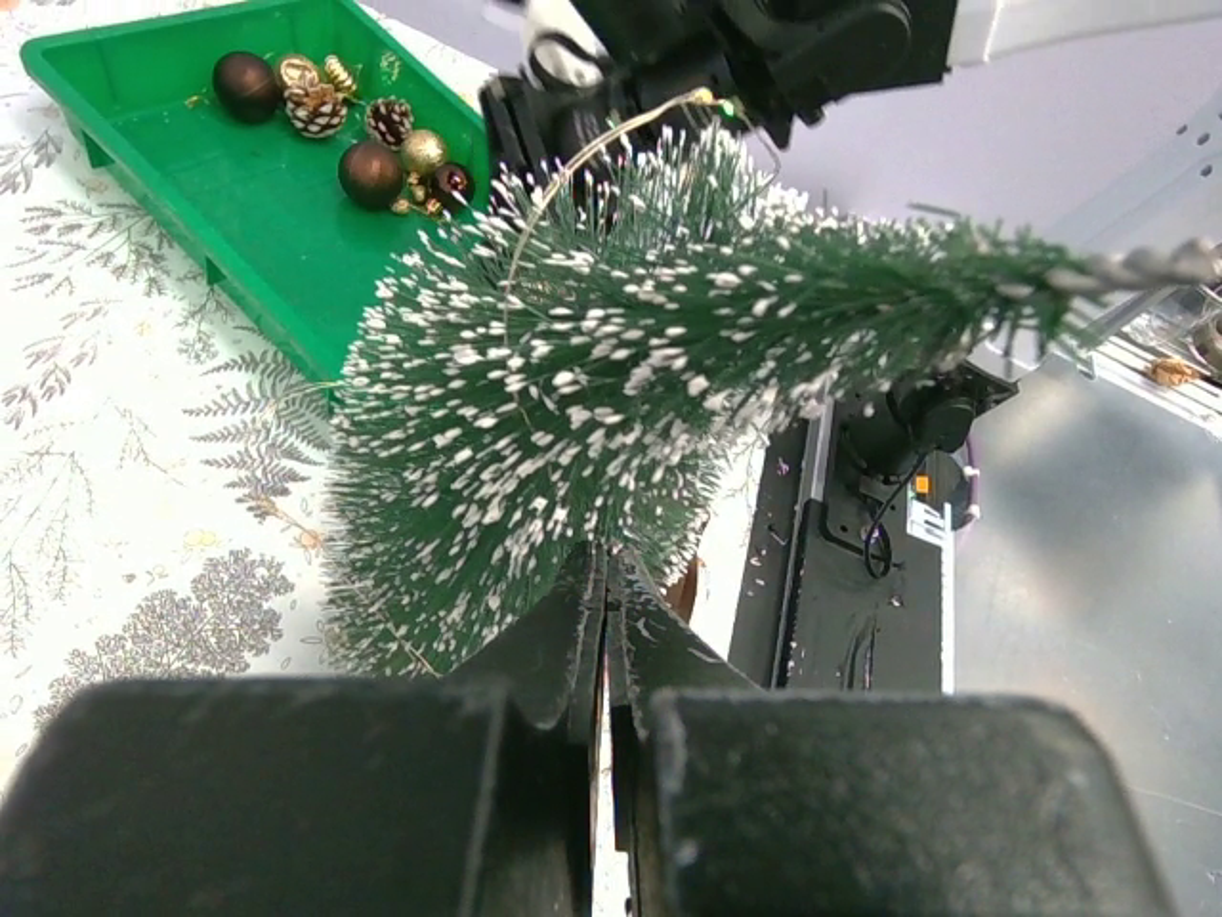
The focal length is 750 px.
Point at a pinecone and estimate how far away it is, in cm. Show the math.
Position in the image: (316, 109)
Edges: (287, 111), (346, 111)
Apparent size = 346 - 287 = 59 px
Real size ~ 4.4 cm
Distance = focal length * real size / apparent size = 750 * 4.4 / 59 = 55.9 cm
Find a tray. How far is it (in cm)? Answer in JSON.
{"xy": [249, 199], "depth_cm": 54.2}
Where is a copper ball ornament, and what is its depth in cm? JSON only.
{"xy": [243, 77], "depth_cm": 54.9}
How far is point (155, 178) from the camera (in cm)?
45.4
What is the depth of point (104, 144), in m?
0.457
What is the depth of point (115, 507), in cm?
40.7
